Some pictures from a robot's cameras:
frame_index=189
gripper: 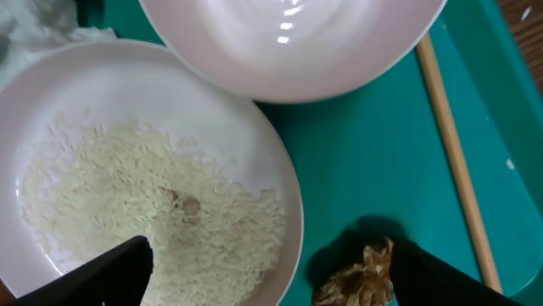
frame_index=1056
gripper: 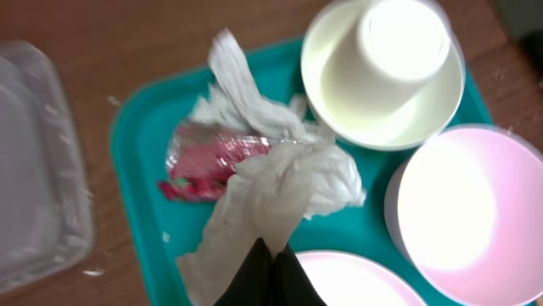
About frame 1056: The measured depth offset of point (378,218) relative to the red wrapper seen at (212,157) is 3.5 cm.
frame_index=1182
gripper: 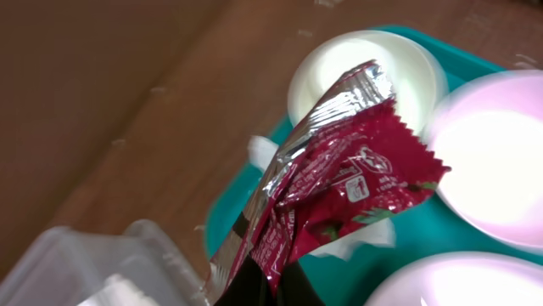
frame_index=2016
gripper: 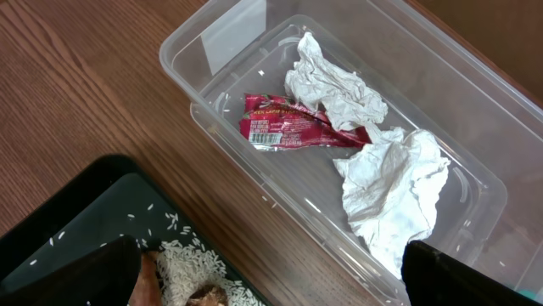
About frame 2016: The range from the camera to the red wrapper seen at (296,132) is 28.1 cm.
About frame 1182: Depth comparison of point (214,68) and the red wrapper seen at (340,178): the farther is point (214,68).
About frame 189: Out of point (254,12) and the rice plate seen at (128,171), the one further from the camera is the rice plate seen at (128,171).
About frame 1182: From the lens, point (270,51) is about 33.9 cm away.
